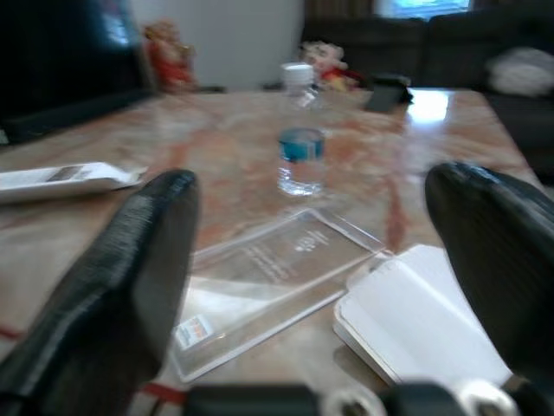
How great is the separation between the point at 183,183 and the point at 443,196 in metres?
0.067

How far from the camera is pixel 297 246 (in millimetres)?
303

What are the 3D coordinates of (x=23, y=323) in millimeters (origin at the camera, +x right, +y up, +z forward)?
(-177, -86, 248)

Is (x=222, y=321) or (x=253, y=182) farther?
(x=253, y=182)

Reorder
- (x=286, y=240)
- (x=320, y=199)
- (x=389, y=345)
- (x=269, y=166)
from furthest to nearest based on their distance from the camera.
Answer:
(x=269, y=166), (x=320, y=199), (x=286, y=240), (x=389, y=345)

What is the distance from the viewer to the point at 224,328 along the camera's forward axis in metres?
0.228

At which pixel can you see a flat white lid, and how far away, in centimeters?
(415, 326), 20.3 centimeters

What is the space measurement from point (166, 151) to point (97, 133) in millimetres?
298

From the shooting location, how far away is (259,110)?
30.82 inches

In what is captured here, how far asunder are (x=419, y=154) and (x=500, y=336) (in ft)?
1.426

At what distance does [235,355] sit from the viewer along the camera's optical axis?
208 millimetres

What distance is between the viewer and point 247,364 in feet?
0.668

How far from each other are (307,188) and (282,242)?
0.091 meters

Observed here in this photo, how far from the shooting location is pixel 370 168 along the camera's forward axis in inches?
17.31

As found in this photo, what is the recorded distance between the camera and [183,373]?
0.656 feet

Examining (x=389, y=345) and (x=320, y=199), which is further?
(x=320, y=199)

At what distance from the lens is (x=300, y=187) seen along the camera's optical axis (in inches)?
14.92

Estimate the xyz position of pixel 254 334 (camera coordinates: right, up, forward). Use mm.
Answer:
(-12, -85, 222)
